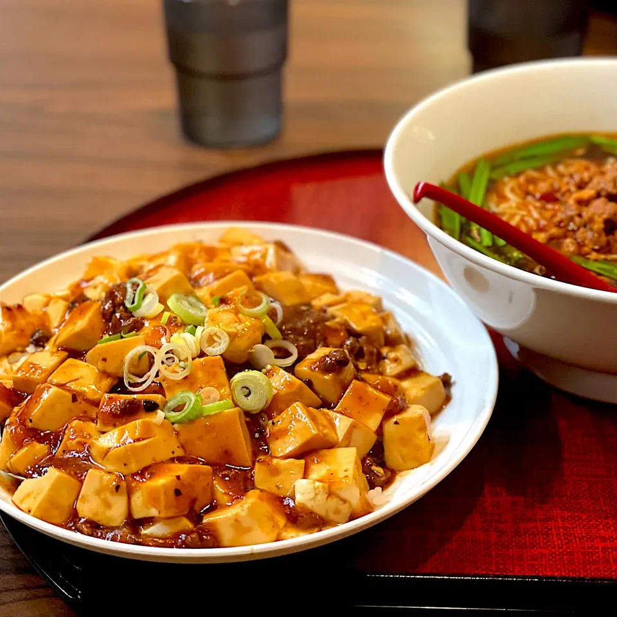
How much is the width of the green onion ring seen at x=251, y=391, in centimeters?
1.7 cm
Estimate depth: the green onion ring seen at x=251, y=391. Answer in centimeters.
44.4 cm
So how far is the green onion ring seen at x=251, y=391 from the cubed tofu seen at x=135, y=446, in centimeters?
5.6 cm
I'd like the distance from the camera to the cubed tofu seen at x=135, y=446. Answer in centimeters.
41.6 cm
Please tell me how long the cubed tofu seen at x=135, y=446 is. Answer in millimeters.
35 mm
